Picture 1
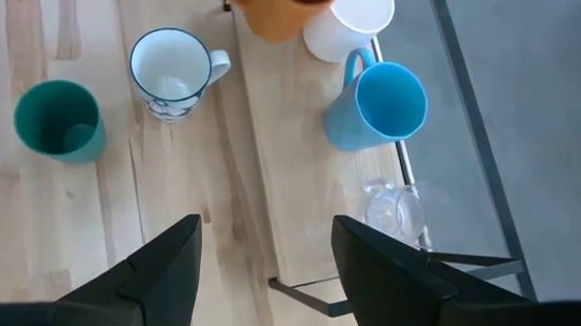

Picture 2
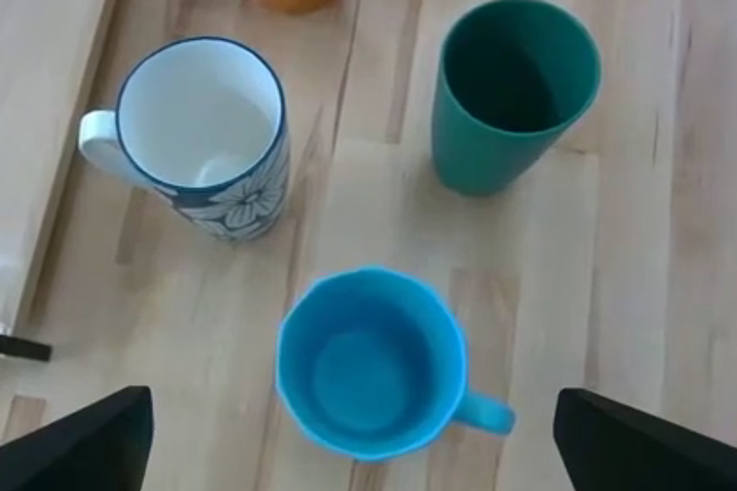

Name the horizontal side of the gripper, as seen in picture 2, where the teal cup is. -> Right.
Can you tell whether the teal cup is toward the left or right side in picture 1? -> Left.
